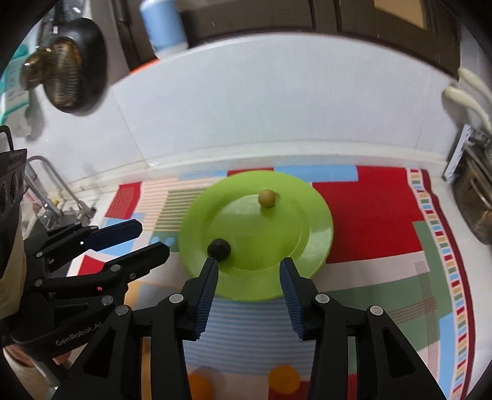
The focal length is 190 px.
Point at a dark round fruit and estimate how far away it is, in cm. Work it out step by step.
Location: (219, 249)
Opposite edges: (209, 244), (229, 255)
Apparent size = sqrt((229 - 209)**2 + (255 - 244)**2) = 23 px
Actual size ~ 2.8 cm
Depth = focal length * actual size / apparent size = 190 * 2.8 / 23 = 23.1 cm
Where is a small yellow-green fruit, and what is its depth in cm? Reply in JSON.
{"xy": [267, 198], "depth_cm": 28.3}
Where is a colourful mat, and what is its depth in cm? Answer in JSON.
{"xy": [369, 215], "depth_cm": 25.6}
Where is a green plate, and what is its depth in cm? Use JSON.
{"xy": [311, 243], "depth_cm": 23.3}
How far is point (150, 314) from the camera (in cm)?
6.7
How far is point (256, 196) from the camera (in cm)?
30.8
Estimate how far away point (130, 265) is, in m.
0.105
